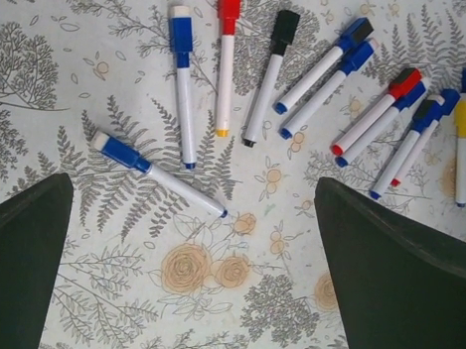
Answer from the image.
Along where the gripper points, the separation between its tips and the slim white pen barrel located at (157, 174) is three inches.
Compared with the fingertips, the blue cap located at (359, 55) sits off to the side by five inches right.
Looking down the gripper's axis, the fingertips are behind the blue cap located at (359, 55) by seven inches.
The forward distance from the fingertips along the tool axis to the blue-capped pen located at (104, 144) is three inches.
